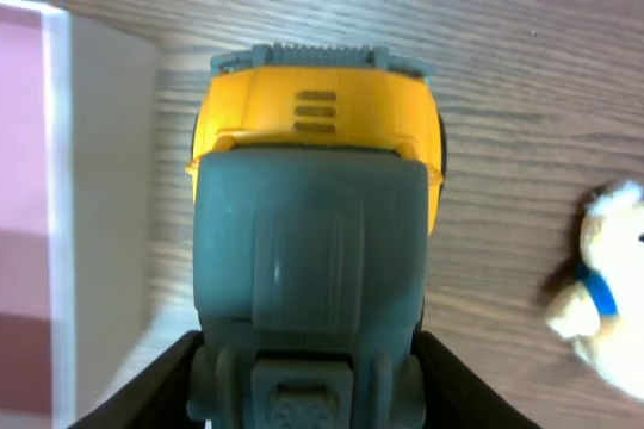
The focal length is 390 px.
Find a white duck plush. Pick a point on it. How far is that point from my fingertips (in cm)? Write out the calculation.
Where the fingertips would meet: pixel (303, 354), depth ≈ 9.5 cm
White duck plush: pixel (619, 314), depth ≈ 21.1 cm
Forward = object depth - fingertip depth = 21.1 - 9.5 = 11.6 cm
Right of the fingertips ≈ 17.4 cm
Down from the fingertips ≈ 2.1 cm
Distance = √(forward² + right² + down²) = √(11.6² + 17.4² + 2.1²) = 21.0 cm
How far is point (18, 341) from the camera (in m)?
0.248
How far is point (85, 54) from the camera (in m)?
0.147
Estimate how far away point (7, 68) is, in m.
0.221
